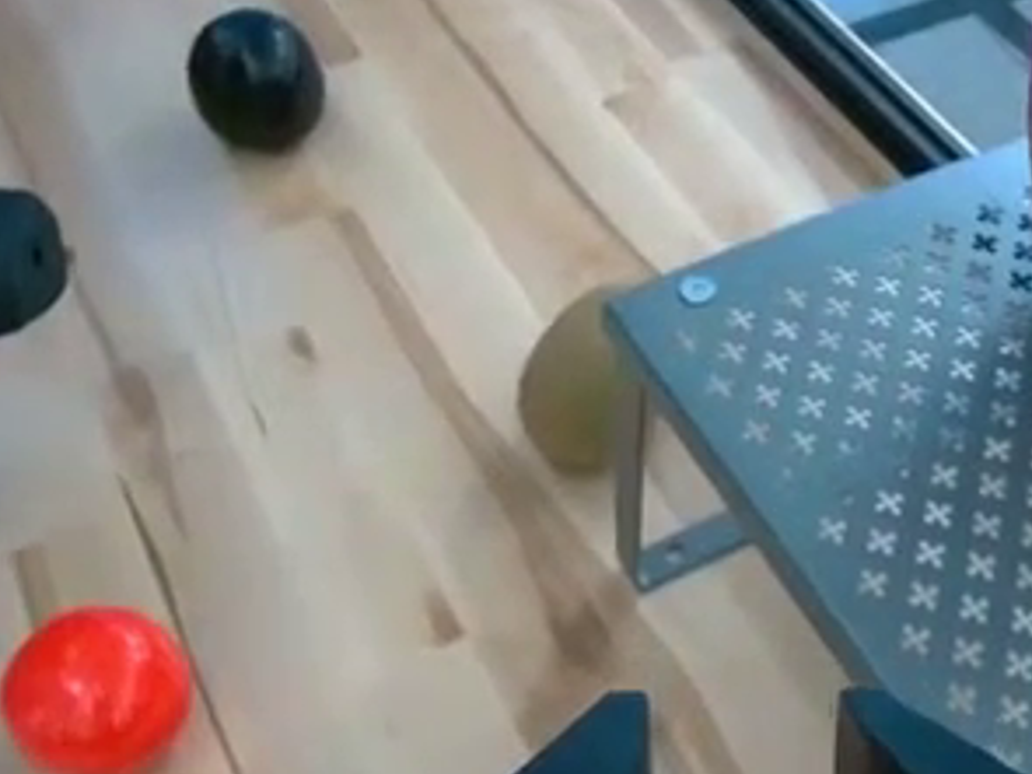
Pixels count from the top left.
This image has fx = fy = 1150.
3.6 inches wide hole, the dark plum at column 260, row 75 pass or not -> yep
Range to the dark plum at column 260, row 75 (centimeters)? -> 49.1
